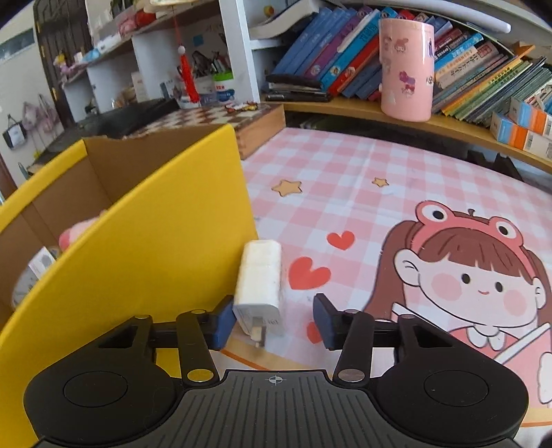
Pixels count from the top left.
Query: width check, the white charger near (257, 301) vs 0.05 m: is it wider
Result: no
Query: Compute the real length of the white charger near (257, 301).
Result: 0.069 m
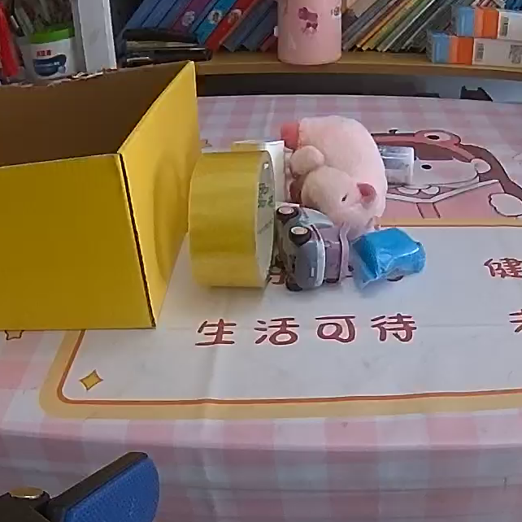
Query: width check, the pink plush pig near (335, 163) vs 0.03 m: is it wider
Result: yes
